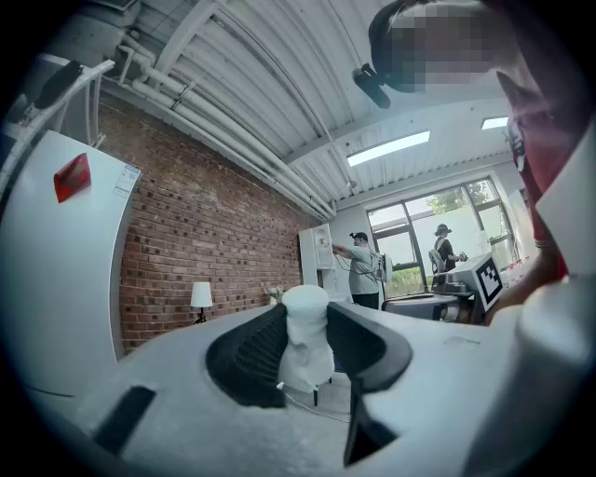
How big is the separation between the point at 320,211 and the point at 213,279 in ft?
8.133

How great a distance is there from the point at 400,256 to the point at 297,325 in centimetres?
352.8

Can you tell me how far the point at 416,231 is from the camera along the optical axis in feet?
8.748

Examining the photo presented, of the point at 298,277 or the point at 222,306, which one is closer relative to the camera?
the point at 222,306

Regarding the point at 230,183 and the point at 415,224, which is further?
the point at 415,224

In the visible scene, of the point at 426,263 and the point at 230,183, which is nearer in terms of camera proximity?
the point at 230,183

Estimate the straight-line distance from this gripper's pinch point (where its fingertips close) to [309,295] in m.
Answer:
0.006

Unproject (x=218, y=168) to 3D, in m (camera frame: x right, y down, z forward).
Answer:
(-0.930, -0.794, 1.364)

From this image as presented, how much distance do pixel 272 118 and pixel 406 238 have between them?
3419 mm

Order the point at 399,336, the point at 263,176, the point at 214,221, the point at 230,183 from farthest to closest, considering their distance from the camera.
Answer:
1. the point at 263,176
2. the point at 230,183
3. the point at 214,221
4. the point at 399,336

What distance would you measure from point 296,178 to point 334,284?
203.5cm

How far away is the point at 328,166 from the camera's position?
2.316 meters

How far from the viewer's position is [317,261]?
2170mm

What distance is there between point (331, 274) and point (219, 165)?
254.3 centimetres

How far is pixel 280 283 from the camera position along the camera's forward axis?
6.054 feet

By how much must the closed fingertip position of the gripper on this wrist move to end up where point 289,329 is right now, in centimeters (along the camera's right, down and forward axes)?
(-1.7, 2.1, -0.7)

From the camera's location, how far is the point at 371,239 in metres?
3.020

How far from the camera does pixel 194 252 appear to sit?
1021 millimetres

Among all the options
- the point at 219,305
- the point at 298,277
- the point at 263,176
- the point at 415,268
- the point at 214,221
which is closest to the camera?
the point at 219,305

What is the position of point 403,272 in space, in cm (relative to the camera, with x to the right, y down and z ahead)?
(228.8, 76.5, 267.1)

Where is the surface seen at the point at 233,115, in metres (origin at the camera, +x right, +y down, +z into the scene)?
(-0.786, -1.431, 1.243)

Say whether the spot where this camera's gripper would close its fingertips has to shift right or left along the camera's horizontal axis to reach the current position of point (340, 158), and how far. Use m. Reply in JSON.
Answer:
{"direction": "right", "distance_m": 0.640}

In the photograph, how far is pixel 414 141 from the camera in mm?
1270

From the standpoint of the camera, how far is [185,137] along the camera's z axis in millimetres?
1033

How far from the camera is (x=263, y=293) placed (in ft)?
5.082

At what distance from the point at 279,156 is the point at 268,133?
0.438 metres

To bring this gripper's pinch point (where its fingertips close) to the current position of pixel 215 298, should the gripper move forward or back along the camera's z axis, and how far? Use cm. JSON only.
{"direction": "forward", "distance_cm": 97.0}
